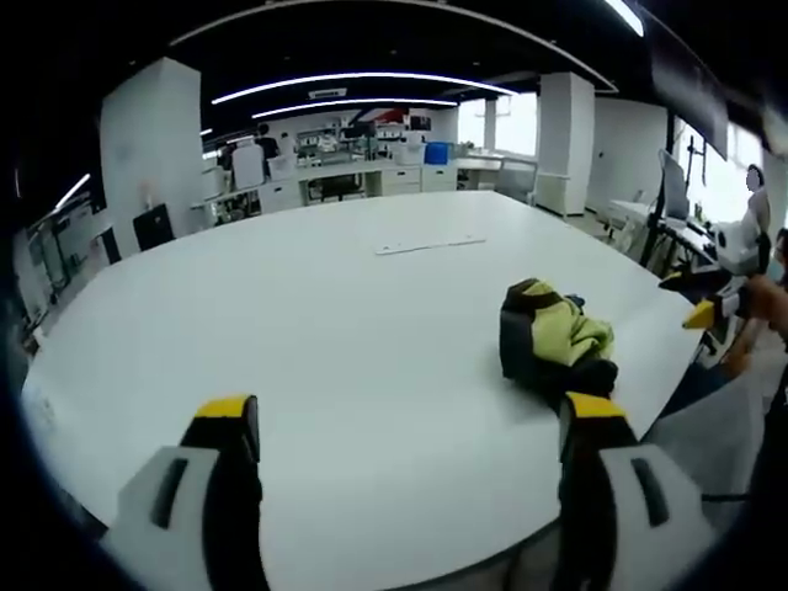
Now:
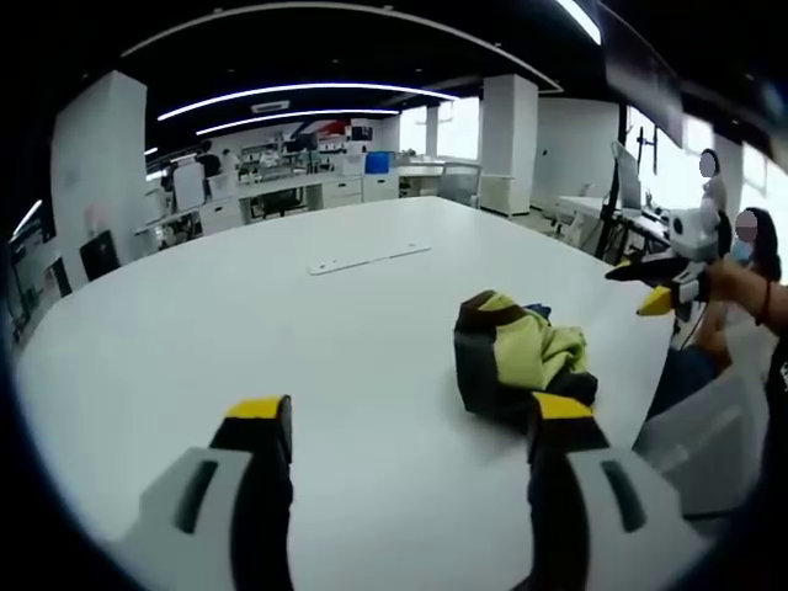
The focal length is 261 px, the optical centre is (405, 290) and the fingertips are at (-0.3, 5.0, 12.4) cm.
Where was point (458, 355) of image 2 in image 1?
[502, 329]
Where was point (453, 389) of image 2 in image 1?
[495, 358]
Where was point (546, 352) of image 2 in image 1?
[575, 336]
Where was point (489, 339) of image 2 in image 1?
[529, 318]
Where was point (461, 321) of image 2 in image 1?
[507, 302]
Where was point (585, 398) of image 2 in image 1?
[607, 385]
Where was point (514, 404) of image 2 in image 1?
[545, 375]
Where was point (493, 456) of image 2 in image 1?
[523, 417]
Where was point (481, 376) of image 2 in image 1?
[520, 348]
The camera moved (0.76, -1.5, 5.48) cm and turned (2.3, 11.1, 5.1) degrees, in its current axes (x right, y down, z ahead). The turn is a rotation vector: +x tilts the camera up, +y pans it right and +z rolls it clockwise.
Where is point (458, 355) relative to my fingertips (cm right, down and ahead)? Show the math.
Same point in image 1: (502, 329)
Lens distortion: small
With the camera's turn undone = (502, 329) rotated by (-2.3, -11.1, -5.1) degrees = (451, 331)
Disparity in y = 331 - 355 = -24 px
Pixels from centre = 331 - 290 = 41 px
Depth = (focal length × move down - pixels from centre × move ahead) / disparity = (261 × (-1.5) - 41 × 5.48) / (-24) = (-391.5 - 224.68) / (-24) = -616.18 / (-24) = 25.7 cm
Right of the camera ≈ 5.4 cm
Down from the camera ≈ 6.6 cm
From the fingertips = (right, down, depth) - fingertips = (5.4, 6.6, 25.7) - (-0.3, 5.0, 12.4) = (5.7, 1.6, 13.3) cm
Between the fingers? no
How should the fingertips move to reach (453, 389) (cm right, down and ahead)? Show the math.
Same point in image 1: (495, 358)
Lens distortion: too large to triangulate
Estimated depth ≈ 27.6 cm
Right of the camera ≈ 5.4 cm
Down from the camera ≈ 11.1 cm
From the fingertips = (right, down, depth) - fingertips = (5.4, 11.1, 27.6) - (-0.3, 5.0, 12.4) = (5.7, 6.1, 15.2) cm
Between the fingers? no
